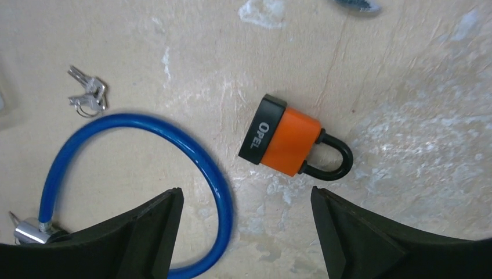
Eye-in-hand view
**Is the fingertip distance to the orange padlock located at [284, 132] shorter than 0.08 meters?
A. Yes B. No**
A

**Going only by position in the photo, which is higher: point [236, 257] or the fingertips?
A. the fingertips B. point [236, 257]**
A

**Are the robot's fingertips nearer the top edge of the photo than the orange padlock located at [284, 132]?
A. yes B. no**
B

